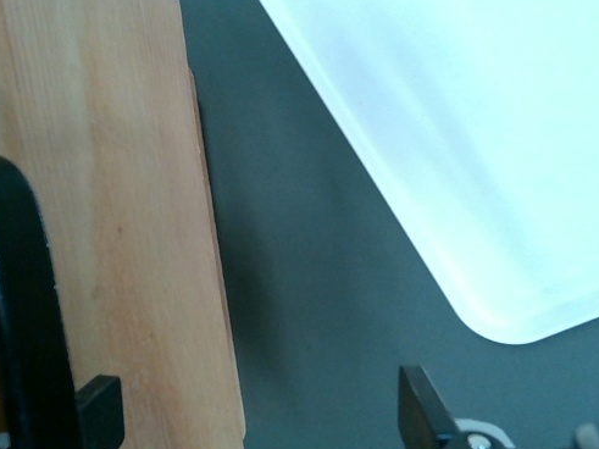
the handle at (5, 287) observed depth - 9 cm
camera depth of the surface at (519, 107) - 28 cm
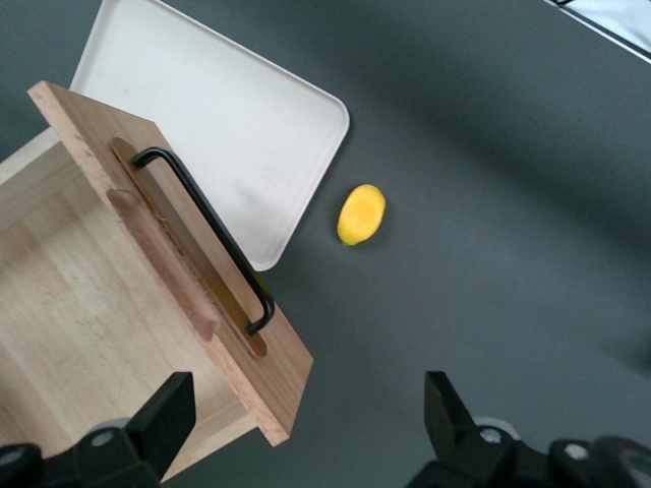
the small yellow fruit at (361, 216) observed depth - 51 cm
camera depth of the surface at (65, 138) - 26 cm
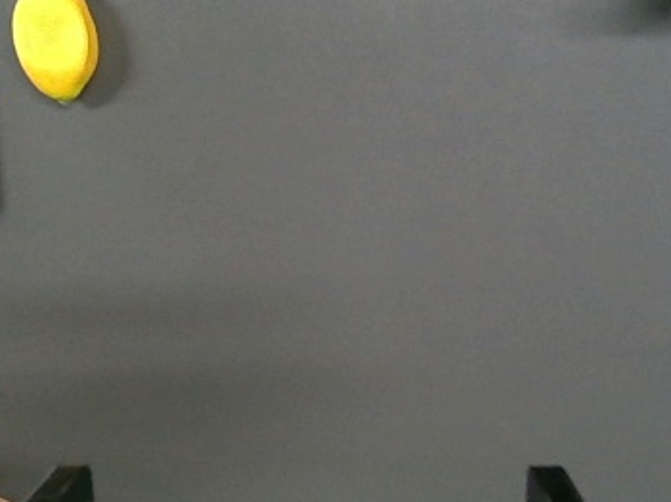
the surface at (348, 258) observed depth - 60 cm
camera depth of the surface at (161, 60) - 57 cm
